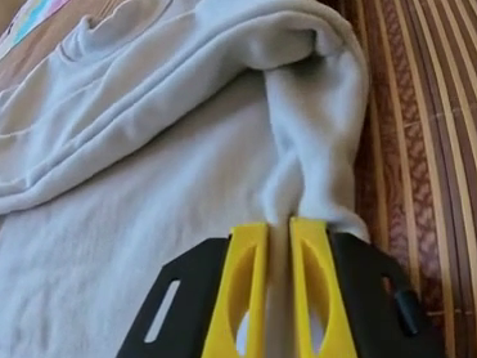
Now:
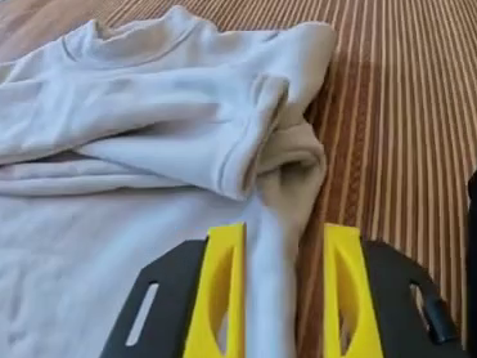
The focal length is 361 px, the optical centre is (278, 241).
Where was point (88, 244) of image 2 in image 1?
[104, 238]
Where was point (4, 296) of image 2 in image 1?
[33, 325]
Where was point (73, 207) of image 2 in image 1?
[85, 204]
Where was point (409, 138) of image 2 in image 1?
out of view
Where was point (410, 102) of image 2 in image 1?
out of view
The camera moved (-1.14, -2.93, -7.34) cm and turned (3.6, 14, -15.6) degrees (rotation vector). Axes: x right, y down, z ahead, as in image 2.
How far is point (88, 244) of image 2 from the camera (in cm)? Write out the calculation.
Match in image 1: (104, 238)
Lens distortion: too large to triangulate
Estimated depth: about 26.2 cm
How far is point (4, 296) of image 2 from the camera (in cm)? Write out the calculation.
Match in image 1: (33, 325)
Lens distortion: too large to triangulate
Estimated depth: about 24.1 cm
